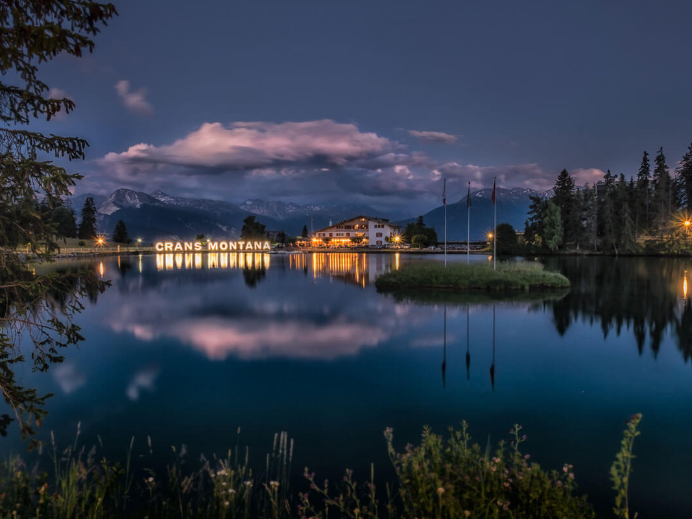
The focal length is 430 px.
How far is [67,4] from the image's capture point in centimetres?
647

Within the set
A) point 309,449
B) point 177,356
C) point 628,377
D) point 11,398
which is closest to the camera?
point 11,398

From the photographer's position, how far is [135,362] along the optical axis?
16487 millimetres

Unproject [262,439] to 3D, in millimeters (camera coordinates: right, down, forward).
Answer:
(-1913, 4112, 9674)

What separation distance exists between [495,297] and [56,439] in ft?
91.8

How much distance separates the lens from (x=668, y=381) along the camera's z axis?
13700 millimetres

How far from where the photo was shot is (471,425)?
10.4 meters

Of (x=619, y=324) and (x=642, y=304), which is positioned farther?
(x=642, y=304)

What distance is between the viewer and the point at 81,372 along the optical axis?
15294mm

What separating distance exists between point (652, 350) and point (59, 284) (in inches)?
806

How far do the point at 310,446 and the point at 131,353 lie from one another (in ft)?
38.5

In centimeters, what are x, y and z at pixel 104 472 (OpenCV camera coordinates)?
(-457, 403, 796)

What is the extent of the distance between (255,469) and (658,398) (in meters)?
11.4

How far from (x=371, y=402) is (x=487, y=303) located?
748 inches

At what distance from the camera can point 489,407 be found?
456 inches

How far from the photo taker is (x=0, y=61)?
6748 mm

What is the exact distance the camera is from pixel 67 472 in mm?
7043

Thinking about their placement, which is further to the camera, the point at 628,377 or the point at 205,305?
the point at 205,305

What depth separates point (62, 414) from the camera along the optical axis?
11238mm

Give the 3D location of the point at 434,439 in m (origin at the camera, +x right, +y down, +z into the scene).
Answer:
(1.29, 2.65, 6.27)

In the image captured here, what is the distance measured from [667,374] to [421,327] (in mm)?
10049

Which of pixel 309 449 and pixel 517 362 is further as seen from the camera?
pixel 517 362

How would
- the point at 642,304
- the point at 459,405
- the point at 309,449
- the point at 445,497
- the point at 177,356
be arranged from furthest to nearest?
the point at 642,304 → the point at 177,356 → the point at 459,405 → the point at 309,449 → the point at 445,497
